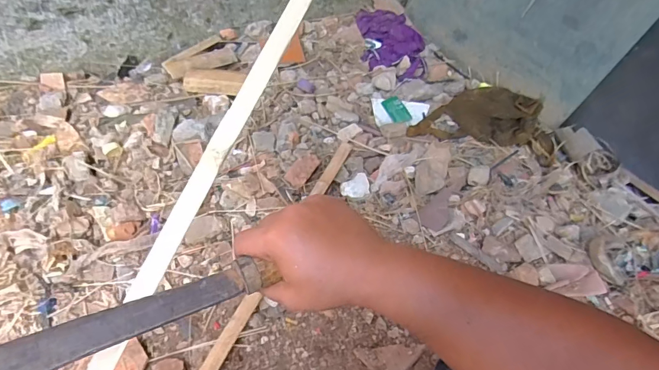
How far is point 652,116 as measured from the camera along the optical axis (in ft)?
2.81

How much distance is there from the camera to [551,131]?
1.04 m

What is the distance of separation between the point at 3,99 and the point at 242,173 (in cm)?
72.0

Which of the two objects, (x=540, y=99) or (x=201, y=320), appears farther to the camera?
(x=540, y=99)

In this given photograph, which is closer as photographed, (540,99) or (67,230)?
(67,230)

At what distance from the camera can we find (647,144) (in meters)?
0.88

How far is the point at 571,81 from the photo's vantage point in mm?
991

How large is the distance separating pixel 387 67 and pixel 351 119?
266 millimetres

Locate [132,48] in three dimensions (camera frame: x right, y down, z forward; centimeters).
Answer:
(-59.2, -41.4, 125.2)

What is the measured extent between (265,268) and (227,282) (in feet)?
0.11

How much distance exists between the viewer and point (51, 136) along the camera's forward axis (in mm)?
1059

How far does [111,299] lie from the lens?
2.759 ft

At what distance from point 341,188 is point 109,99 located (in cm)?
72.2

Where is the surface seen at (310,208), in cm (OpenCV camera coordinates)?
(-1.5, 2.0, 33.6)

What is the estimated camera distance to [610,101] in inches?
36.44

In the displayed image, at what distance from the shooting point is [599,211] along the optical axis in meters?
0.89

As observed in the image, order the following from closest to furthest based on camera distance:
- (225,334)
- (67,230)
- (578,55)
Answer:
(225,334) < (67,230) < (578,55)

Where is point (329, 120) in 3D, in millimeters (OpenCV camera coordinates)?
(1, -177, 1115)

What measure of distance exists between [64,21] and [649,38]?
146.1cm

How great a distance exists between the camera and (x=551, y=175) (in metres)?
0.96

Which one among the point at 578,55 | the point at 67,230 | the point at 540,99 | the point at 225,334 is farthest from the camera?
the point at 540,99

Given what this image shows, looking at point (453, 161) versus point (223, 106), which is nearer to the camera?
point (453, 161)

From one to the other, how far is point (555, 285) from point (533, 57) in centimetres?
61.8
